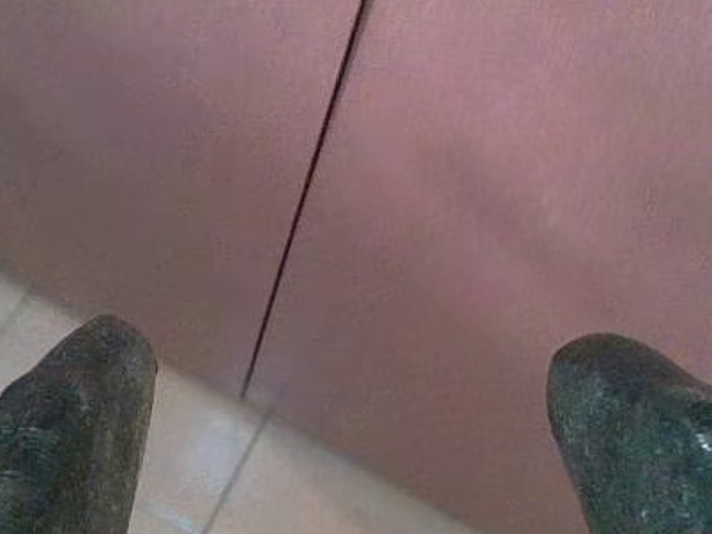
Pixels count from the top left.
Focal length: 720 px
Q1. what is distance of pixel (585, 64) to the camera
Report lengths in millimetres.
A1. ~270 millimeters

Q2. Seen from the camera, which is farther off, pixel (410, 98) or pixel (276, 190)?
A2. pixel (276, 190)

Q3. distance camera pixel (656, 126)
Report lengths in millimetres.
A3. ~277 millimeters

